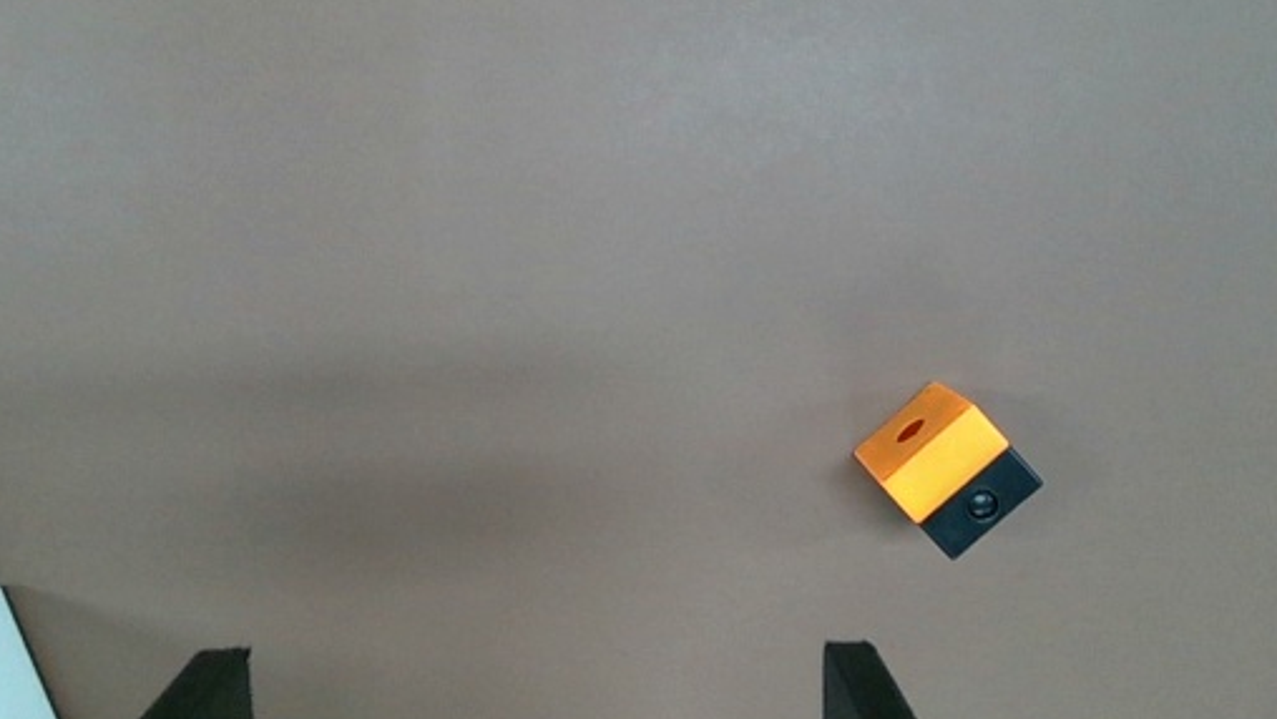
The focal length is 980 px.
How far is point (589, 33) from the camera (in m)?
0.62
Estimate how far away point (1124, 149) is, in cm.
61.7
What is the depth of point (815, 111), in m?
0.62
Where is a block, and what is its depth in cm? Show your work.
Position in the image: (938, 456)
Opposite edges: (897, 410), (996, 521)
Apparent size = sqrt((996 - 897)**2 + (521 - 410)**2) = 149 px
Physical size ~ 9.2 cm
Distance from the camera = focal length * physical size / apparent size = 980 * 9.2 / 149 = 60.5 cm
